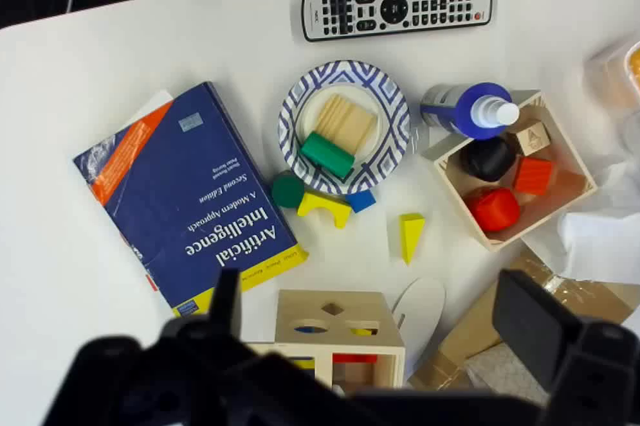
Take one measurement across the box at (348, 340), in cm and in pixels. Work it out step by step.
Real span ≈ 14.0 cm
Endpoints: (274, 339), (403, 342)
Span in pixels = sqrt((403 - 274)^2 + (342 - 339)^2) = 129 px
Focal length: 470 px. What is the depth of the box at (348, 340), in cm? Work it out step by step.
Distance = focal length * real span / span in pixels = 470 * 14.0 / 129 = 51.0 cm
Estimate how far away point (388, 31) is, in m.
0.522
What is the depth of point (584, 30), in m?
0.533
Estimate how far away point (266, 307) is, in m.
0.642
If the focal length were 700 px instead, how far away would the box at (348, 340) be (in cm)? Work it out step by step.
Distance = focal length * real span / span in pixels = 700 * 14.0 / 129 = 76.0 cm
